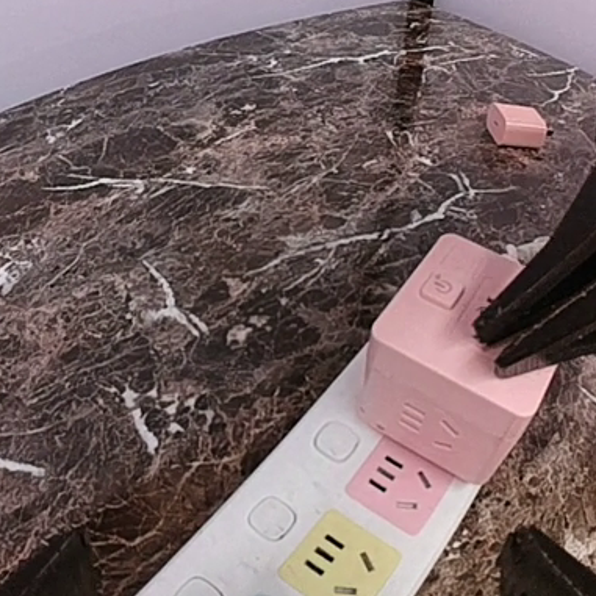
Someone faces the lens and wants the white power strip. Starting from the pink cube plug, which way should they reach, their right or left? Right.
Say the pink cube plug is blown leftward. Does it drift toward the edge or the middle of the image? The middle.
